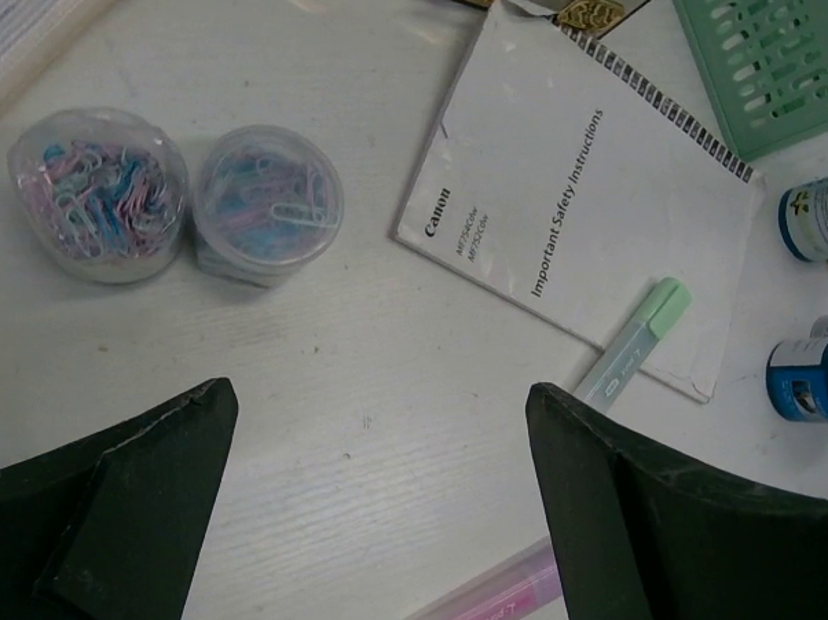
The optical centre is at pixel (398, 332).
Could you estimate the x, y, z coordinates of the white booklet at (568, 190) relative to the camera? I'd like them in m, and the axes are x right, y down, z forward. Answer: 0.107, -0.089, 0.337
